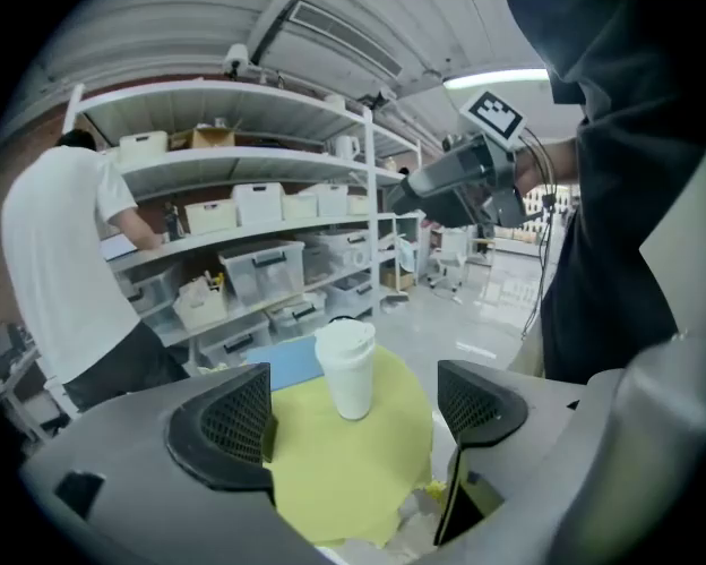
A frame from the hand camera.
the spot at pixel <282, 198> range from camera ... 89.8 centimetres
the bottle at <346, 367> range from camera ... 21.2 centimetres
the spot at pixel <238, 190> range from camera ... 70.8 centimetres
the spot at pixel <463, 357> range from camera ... 115.9 centimetres
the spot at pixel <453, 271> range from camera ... 220.9 centimetres
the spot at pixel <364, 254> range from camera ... 138.2 centimetres
